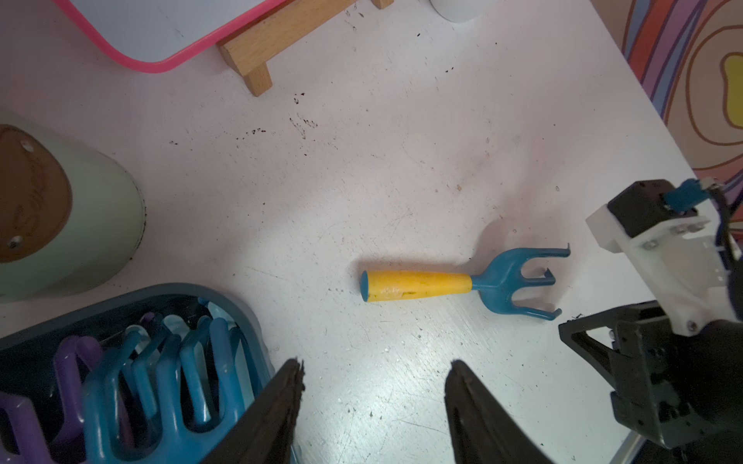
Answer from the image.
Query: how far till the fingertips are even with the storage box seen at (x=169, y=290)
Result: About 53 mm.
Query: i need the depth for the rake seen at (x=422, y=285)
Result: Roughly 227 mm from the viewpoint.
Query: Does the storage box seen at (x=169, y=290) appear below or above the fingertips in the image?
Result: The storage box seen at (x=169, y=290) appears above the fingertips in the image.
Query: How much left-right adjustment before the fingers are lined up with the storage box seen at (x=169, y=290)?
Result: 114 mm to the left or so.
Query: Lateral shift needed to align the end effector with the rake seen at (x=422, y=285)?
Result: About 44 mm to the right, I think.
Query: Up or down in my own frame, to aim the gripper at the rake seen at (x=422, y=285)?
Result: You'd move down.
